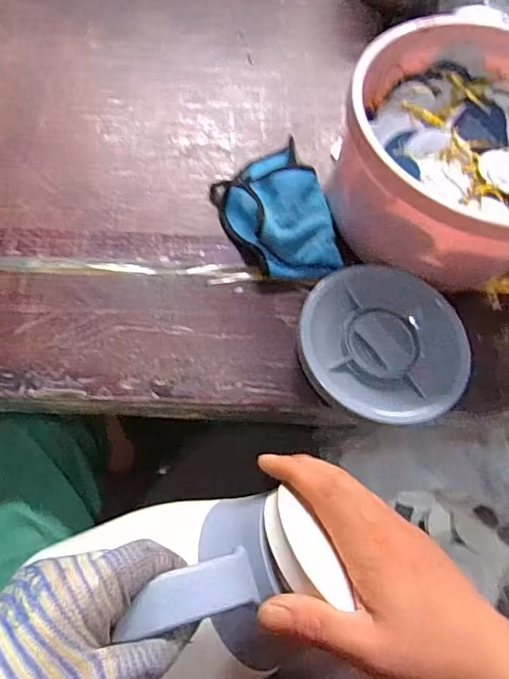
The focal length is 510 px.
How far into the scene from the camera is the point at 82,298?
0.45m

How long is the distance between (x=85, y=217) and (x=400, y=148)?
30.4 centimetres

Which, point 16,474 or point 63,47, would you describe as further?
point 63,47

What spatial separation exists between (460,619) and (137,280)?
342 millimetres

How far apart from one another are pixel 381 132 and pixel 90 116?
1.003 feet

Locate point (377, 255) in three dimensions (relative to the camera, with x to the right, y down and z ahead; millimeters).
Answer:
(111, -79, 475)

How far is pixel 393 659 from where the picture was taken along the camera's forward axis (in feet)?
0.87

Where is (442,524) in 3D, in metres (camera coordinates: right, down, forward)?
(0.265, 0.261, 0.789)

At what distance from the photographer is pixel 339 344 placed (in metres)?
0.44

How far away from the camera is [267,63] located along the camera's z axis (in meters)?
0.59

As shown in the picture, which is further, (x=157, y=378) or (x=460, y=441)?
(x=460, y=441)

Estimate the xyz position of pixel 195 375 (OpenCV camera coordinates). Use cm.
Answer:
(-5.2, 2.9, 44.0)

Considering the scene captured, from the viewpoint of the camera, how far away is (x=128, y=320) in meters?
0.45

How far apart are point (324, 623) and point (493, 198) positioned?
353 mm

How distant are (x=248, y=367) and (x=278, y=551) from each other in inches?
7.10

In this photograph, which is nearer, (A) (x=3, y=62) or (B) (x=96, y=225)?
(B) (x=96, y=225)

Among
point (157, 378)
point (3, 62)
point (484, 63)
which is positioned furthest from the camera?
point (3, 62)

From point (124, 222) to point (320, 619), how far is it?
37.0 cm

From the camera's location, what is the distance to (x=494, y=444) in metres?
0.61

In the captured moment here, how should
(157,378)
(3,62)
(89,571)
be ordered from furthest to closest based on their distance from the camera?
(3,62) > (157,378) > (89,571)

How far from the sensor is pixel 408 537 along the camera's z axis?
0.998 feet

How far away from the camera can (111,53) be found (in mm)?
565

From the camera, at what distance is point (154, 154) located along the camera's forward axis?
0.52m
